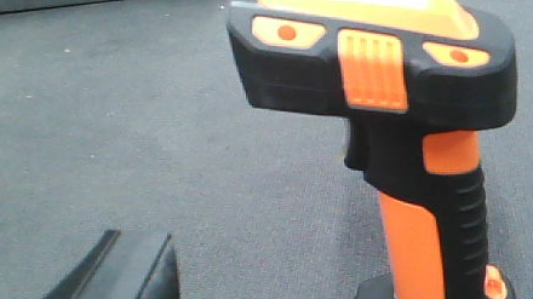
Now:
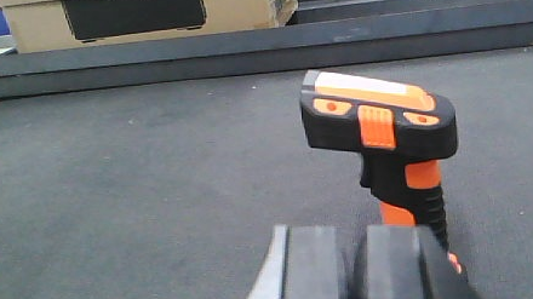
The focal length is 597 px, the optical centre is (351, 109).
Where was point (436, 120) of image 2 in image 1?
[485, 58]
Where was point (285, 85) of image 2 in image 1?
hidden
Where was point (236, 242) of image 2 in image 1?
[178, 223]
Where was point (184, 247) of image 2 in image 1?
[106, 229]
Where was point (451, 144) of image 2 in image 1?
[509, 102]
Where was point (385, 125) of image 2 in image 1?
[389, 67]
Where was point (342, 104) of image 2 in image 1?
[307, 28]
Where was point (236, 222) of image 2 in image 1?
[181, 191]
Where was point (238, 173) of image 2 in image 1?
[191, 120]
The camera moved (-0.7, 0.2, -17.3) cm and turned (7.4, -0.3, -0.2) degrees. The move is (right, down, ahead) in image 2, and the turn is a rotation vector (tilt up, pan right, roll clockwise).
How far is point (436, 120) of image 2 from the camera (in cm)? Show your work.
In image 1: (485, 58)
Lens distortion: small
With the camera's turn undone = (485, 58) rotated by (-7.4, 0.3, 0.2) degrees = (488, 136)
Shift in x = 488 - 436 = 52 px
Pixels from centre = 488 - 351 = 137 px
Depth = (focal length * move right - pixels from centre * move ahead) / shift = (597 * (-0.7) - 137 * (-17.3)) / 52 = (-417.9 - (-2370.1)) / 52 = 1952.2 / 52 = 37.5 cm
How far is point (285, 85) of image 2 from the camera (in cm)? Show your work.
In image 1: hidden, so can't triangulate
Estimated depth ~ 96.2 cm
